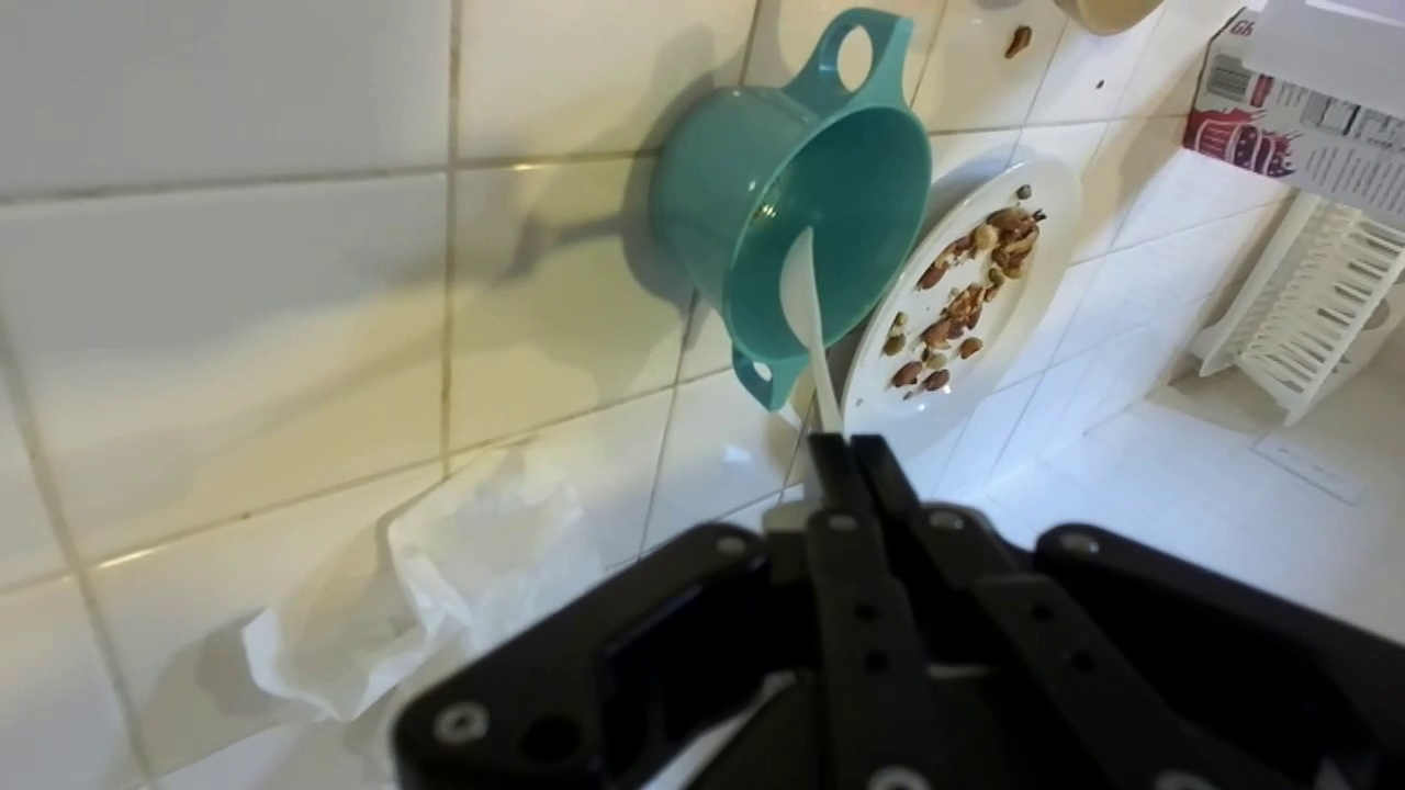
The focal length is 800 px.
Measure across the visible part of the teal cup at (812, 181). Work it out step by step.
True size: about 9.4 cm
Edges: (754, 86), (883, 295)
Apparent size = sqrt((883 - 754)^2 + (295 - 86)^2) = 246 px
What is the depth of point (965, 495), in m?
0.770
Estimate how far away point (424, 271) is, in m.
0.253
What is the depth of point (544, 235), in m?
0.275
